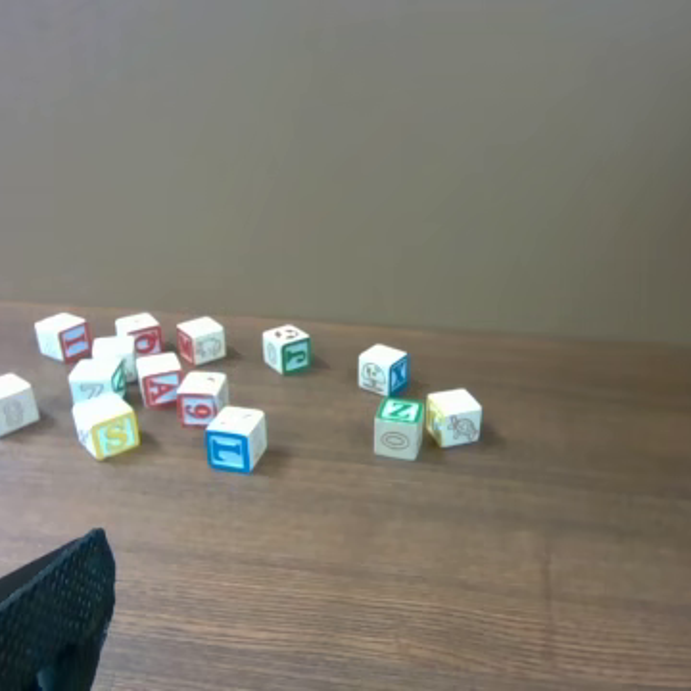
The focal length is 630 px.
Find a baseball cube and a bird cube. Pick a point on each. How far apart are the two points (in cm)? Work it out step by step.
Baseball cube: at (453, 411), depth ≈ 44.4 cm
Bird cube: at (2, 404), depth ≈ 42.9 cm
Gap across the image ≈ 31.4 cm
Depth gap = 44.4 − 42.9 = 1.5 cm
Straight-line distance = √(gap across the image² + depth gap²) = √(31.4² + 1.5²) = 31.4 cm
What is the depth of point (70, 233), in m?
0.623
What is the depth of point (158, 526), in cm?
36.4
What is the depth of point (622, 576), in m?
0.347
